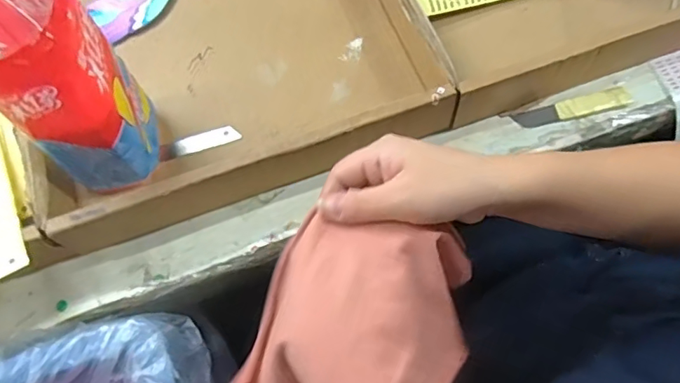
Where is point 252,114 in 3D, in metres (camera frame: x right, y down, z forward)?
(-0.082, -0.070, 0.490)

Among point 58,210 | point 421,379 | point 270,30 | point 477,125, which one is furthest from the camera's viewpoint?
point 270,30

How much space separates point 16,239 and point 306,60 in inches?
11.46

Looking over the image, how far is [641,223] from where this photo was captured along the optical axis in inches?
13.77

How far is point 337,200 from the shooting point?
340 mm

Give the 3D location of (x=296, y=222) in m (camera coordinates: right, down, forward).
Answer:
(-0.037, 0.027, 0.443)

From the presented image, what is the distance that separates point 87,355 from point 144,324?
4.7 centimetres

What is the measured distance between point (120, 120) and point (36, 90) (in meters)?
0.064

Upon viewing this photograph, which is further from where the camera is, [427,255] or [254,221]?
[254,221]

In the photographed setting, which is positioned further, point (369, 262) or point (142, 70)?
point (142, 70)

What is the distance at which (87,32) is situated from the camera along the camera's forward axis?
1.224 ft

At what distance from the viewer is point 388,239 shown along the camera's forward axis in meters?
0.333

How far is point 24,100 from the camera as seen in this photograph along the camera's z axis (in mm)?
345

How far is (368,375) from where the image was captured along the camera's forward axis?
0.298m

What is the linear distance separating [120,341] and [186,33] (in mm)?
312

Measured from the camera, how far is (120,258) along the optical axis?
443mm

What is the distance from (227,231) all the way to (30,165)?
6.44 inches

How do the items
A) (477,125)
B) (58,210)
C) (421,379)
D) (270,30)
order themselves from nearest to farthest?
(421,379) < (58,210) < (477,125) < (270,30)

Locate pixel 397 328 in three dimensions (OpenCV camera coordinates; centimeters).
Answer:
(3.6, 8.6, 31.4)

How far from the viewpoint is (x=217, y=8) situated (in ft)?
1.791

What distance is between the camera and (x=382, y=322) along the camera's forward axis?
0.312 metres

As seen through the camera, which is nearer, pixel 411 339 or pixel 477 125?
pixel 411 339

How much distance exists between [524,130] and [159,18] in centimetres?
38.0
